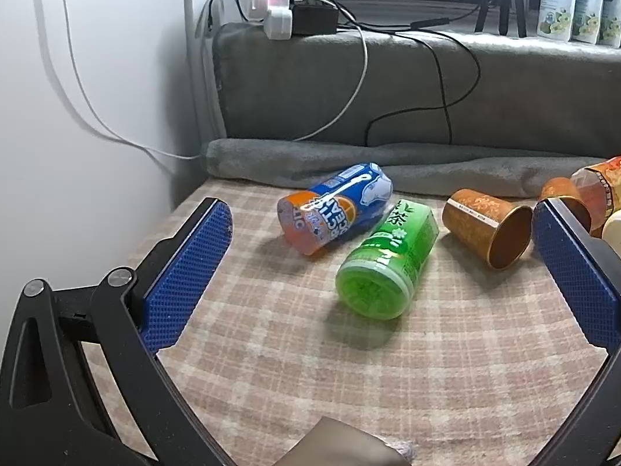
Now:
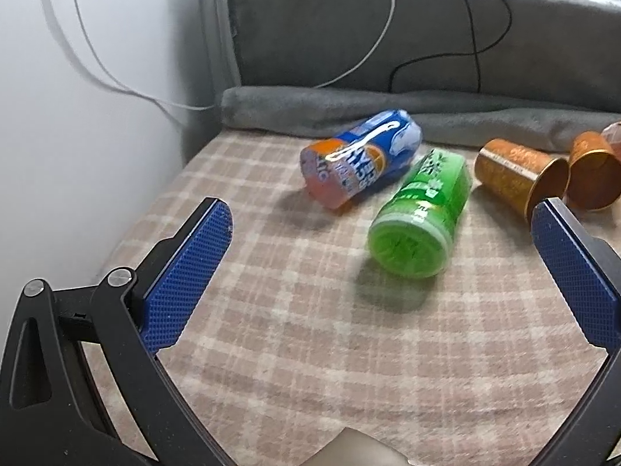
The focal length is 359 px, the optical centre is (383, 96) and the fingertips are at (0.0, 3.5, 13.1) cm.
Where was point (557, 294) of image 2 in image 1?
[519, 333]
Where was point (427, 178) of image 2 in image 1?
[392, 228]
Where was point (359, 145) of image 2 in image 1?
[330, 197]
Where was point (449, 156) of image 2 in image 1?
[415, 206]
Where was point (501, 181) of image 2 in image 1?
[466, 229]
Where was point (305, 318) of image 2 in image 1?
[277, 352]
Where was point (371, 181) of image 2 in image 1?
[343, 230]
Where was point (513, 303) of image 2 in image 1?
[474, 342]
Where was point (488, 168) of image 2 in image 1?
[454, 216]
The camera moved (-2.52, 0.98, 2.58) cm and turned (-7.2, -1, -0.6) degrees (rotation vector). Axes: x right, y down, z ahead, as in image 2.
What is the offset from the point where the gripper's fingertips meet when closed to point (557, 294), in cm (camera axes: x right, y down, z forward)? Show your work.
In image 1: (519, 333)
Lens distortion: too large to triangulate
Depth ≈ 24.3 cm
Right of the camera ≈ 14.7 cm
Down from the camera ≈ 16.7 cm
Offset = (right, down, depth) - fingertips = (14.7, 16.7, 24.3) - (0.0, 3.5, 13.1) = (14.7, 13.2, 11.2) cm
Between the fingers? no
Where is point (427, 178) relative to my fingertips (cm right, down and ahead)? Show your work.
In image 1: (392, 228)
Lens distortion: small
Corrected for the turn = (392, 228) rotated by (7.2, 1, 0.6) degrees = (397, 179)
Disparity in x = 397 - 427 = -30 px
Pixels from centre = 397 - 383 = 14 px
Depth = (focal length × move right - pixels from centre × move ahead) / disparity = (359 × (-2.52) - 14 × 2.58) / (-30) = (-904.68 - 36.12) / (-30) = -940.8 / (-30) = 31.4 cm
Right of the camera ≈ 4.0 cm
Down from the camera ≈ 7.3 cm
Offset = (right, down, depth) - fingertips = (4.0, 7.3, 31.4) - (0.0, 3.5, 13.1) = (4.0, 3.8, 18.3) cm
Between the fingers? no
